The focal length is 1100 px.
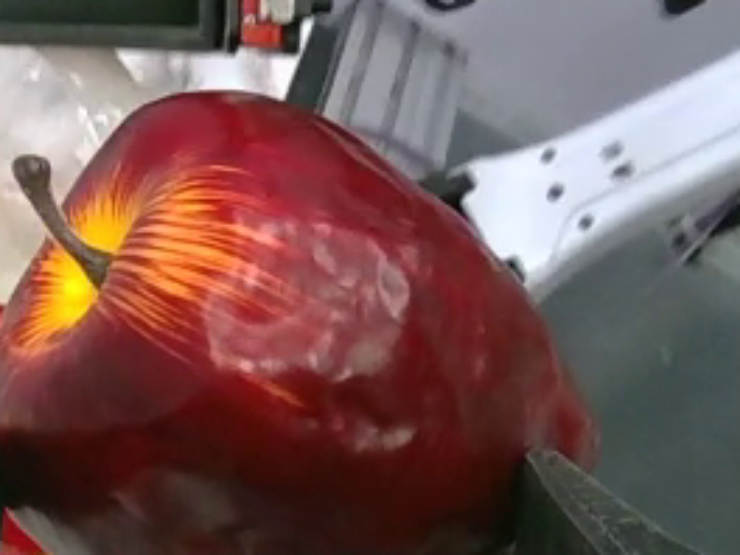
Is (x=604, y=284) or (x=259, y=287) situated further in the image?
(x=604, y=284)

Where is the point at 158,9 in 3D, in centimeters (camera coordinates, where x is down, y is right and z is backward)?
(-5.5, -4.4, -22.8)

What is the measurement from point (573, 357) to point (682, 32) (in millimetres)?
245

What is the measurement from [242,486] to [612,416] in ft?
1.973

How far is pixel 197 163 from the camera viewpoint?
0.448ft

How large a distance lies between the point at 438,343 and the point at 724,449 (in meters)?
0.660

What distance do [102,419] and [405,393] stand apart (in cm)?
3.6

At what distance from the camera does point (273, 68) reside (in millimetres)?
694

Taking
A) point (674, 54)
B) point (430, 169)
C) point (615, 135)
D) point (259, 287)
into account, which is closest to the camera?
point (259, 287)

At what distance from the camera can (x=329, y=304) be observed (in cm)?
12.6

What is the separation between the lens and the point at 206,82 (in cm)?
65.7

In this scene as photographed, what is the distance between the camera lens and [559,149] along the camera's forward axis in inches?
19.27

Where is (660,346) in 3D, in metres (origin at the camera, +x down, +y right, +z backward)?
(0.047, 0.196, -0.758)

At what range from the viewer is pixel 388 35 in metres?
0.768

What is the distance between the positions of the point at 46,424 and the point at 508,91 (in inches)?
28.53

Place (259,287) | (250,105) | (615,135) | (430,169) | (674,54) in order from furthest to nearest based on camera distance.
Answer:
(674,54) → (430,169) → (615,135) → (250,105) → (259,287)

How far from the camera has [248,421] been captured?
12.2cm

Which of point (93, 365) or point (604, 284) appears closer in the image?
point (93, 365)

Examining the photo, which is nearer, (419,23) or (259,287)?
(259,287)

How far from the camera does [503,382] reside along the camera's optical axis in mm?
138

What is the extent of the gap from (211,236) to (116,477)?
0.031m

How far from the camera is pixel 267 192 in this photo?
0.132 meters

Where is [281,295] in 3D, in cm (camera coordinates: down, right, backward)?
(0.2, -1.0, -12.5)
